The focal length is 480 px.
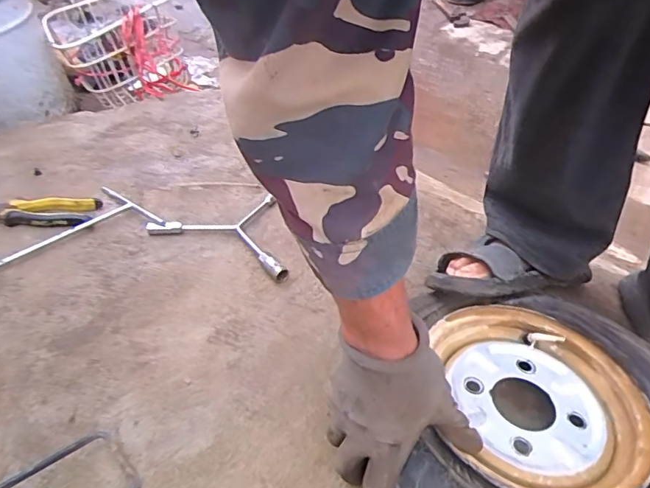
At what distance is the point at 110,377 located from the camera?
532 mm

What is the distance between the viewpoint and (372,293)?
0.34 m

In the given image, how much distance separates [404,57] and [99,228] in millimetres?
627

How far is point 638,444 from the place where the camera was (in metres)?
0.45

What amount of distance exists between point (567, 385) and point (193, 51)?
4.887 feet

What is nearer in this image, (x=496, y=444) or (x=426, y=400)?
(x=426, y=400)

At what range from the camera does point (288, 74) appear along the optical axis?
0.23 meters

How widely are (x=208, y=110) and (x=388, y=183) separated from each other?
1.00m

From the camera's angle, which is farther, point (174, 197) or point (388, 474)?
point (174, 197)

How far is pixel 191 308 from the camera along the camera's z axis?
62.3cm

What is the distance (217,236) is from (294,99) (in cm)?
53.5

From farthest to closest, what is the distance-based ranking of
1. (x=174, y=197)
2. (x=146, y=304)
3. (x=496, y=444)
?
1. (x=174, y=197)
2. (x=146, y=304)
3. (x=496, y=444)

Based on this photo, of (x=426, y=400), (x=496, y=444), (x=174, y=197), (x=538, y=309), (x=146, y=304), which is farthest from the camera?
(x=174, y=197)

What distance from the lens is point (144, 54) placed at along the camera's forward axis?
124.7 centimetres

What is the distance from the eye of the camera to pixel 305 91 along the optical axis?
24.0 centimetres

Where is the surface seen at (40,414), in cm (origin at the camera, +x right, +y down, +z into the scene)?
(-28.5, 17.0, 49.0)

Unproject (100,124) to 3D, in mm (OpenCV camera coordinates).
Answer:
(-492, -261, 1042)

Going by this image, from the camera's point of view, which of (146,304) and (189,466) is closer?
(189,466)

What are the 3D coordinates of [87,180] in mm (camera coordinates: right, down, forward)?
(-417, -111, 842)

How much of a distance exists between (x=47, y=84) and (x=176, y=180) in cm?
63.1

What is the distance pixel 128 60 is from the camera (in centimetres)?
129.0

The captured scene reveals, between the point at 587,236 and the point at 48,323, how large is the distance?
650mm

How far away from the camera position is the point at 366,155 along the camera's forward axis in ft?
0.88
